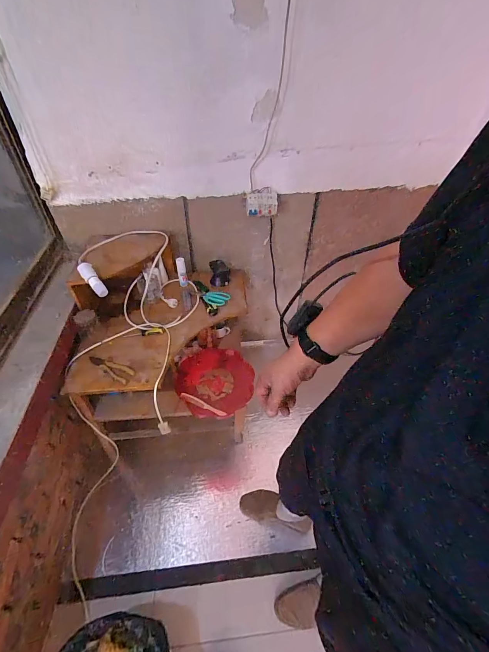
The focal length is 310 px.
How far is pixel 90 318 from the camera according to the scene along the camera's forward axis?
0.995 meters

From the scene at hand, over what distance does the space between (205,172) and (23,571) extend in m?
1.248

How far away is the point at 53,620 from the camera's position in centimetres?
88.1

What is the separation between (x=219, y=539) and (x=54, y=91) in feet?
4.748

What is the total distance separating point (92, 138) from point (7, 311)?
568mm

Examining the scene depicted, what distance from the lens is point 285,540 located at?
1059 millimetres

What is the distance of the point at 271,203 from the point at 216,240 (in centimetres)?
25.7

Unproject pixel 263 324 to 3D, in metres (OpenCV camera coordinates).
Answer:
(0.094, -0.012, 1.522)

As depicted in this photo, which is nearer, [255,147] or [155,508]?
[255,147]

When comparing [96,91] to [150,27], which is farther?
[96,91]

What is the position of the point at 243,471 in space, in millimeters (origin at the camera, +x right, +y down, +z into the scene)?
(-3, 557, 1217)

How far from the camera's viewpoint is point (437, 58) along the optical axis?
2.898 feet

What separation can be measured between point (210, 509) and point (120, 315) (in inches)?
29.78

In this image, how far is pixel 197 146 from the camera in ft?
3.109

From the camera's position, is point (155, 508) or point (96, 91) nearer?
point (96, 91)

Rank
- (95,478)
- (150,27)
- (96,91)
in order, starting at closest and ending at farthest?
(150,27)
(96,91)
(95,478)

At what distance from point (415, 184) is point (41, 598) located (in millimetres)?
1721

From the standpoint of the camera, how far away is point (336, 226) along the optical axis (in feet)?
4.048

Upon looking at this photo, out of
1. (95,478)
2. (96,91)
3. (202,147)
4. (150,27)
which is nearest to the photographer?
(150,27)

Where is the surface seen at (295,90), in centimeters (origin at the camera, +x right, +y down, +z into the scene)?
(14.2, -66.4, 85.2)

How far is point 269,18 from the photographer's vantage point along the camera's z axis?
0.775m

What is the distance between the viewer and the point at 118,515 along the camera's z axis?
1.088m

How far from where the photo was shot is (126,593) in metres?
0.949
